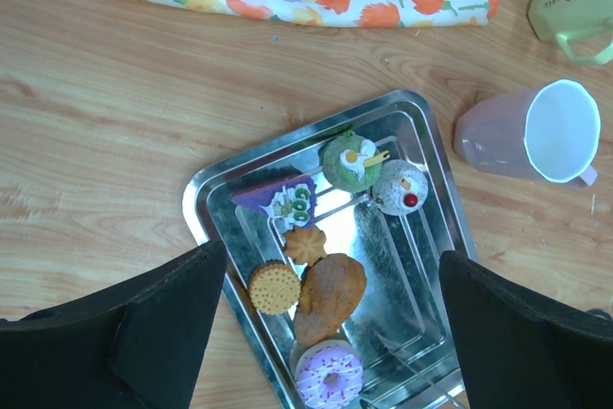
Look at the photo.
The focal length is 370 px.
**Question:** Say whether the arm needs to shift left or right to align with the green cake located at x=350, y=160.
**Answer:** My answer: right.

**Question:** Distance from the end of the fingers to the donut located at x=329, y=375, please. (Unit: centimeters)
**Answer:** 25.5 cm.

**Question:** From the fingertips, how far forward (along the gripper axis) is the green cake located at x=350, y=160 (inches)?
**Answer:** The green cake located at x=350, y=160: 6.3 in.

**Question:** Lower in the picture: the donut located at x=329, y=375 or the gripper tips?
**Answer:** In the picture, the donut located at x=329, y=375 appears lower than the gripper tips.

